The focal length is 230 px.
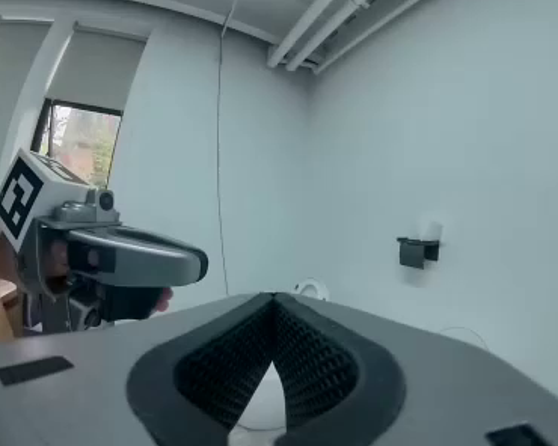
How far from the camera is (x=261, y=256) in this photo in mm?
1800

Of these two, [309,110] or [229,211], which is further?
[309,110]

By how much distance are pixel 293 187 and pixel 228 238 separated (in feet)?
2.24

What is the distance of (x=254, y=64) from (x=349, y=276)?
1891 mm

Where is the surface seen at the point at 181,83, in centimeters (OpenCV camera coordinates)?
(-75.3, -104.5, 144.2)

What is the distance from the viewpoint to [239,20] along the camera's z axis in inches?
57.78

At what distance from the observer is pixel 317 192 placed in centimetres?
179.9

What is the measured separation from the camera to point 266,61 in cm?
174.4

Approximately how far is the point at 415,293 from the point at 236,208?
4.192ft

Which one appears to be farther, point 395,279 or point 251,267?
point 251,267

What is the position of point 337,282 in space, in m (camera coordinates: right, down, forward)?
(0.393, 0.411, 1.543)

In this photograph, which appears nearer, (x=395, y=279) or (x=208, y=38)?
(x=395, y=279)

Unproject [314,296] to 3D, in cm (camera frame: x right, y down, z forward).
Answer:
(19.7, 41.2, 127.1)

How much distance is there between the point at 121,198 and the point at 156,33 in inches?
53.18

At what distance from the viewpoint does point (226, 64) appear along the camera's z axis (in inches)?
62.58

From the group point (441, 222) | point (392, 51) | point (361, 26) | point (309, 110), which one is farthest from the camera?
point (309, 110)

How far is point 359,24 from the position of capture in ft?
4.47

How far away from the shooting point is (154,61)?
132.5 cm

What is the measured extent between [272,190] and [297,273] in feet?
2.40

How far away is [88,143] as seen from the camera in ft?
4.45

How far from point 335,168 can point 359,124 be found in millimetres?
363

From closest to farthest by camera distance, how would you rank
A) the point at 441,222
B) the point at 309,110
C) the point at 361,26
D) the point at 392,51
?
the point at 441,222 → the point at 392,51 → the point at 361,26 → the point at 309,110

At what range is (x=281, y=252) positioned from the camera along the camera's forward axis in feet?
6.13
